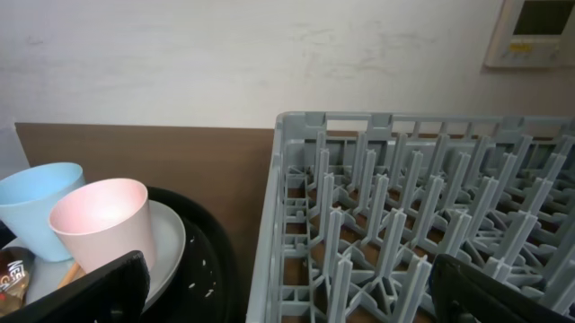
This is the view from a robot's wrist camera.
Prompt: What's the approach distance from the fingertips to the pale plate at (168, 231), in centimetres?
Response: It's 19.8 cm.

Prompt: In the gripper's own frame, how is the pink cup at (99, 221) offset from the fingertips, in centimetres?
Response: It's 18.2 cm left, 10.0 cm down and 15.9 cm forward in the gripper's frame.

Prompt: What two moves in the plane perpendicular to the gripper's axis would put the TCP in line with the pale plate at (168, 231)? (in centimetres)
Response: Go 13.6 cm left and 14.3 cm down.

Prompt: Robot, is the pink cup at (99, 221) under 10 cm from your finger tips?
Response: no

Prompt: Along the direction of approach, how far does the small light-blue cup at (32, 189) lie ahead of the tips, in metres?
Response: 0.188 m ahead.

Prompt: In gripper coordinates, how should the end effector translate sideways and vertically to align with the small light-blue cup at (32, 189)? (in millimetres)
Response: Go 265 mm left and 82 mm down.

